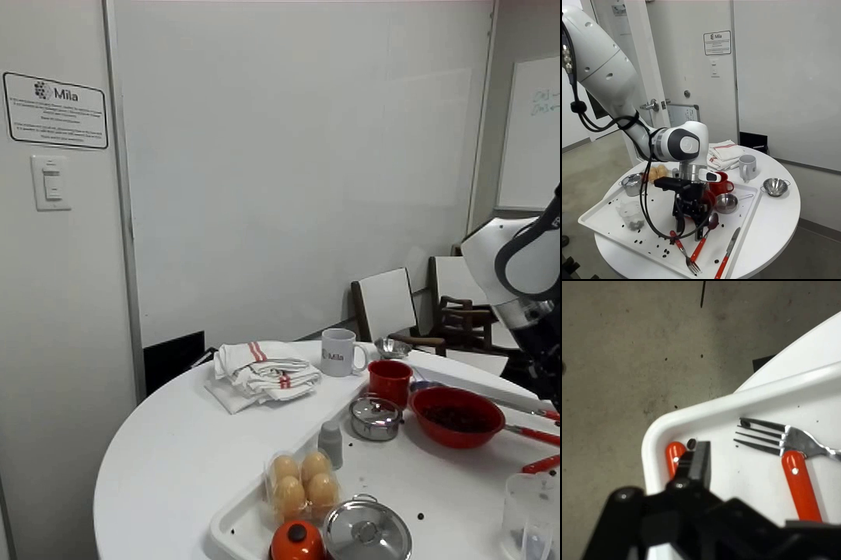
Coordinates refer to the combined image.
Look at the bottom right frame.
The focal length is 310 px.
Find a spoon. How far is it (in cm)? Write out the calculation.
Position in the image: (802, 489)
Edges: (789, 490), (811, 484)
Apparent size = sqrt((811 - 789)^2 + (490 - 484)^2) = 23 px
Physical size: about 1.7 cm
Distance from the camera = focal length * physical size / apparent size = 310 * 1.7 / 23 = 22.9 cm
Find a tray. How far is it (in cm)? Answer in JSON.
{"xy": [752, 477], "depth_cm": 25.6}
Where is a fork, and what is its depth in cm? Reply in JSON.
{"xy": [811, 443], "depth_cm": 24.6}
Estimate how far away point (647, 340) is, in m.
1.204
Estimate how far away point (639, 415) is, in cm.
115.1
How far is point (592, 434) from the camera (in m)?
1.193
